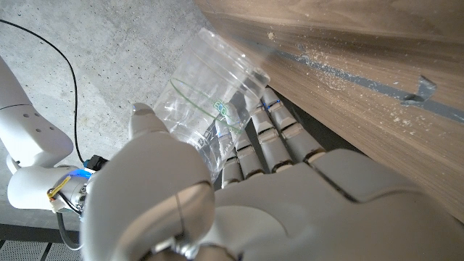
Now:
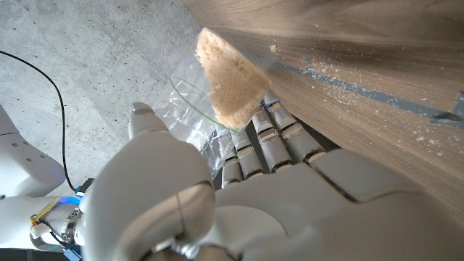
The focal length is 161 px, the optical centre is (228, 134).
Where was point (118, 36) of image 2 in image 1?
[120, 22]
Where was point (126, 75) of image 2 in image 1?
[129, 62]
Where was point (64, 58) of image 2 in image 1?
[68, 44]
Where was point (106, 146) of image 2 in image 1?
[111, 131]
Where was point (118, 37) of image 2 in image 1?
[120, 23]
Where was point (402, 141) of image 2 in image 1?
[383, 122]
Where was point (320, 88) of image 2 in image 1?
[314, 75]
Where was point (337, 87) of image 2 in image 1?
[328, 73]
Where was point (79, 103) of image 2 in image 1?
[84, 89]
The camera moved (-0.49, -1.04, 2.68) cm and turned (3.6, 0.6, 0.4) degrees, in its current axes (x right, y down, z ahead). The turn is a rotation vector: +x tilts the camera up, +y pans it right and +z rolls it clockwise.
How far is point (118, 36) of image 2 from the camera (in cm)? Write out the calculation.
Match in image 1: (120, 22)
Lens distortion: small, but non-square pixels can throw off triangulation
Depth ≈ 66.0 cm
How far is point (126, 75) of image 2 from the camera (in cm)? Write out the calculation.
Match in image 1: (129, 62)
Lens distortion: small, but non-square pixels can throw off triangulation
Depth ≈ 73.4 cm
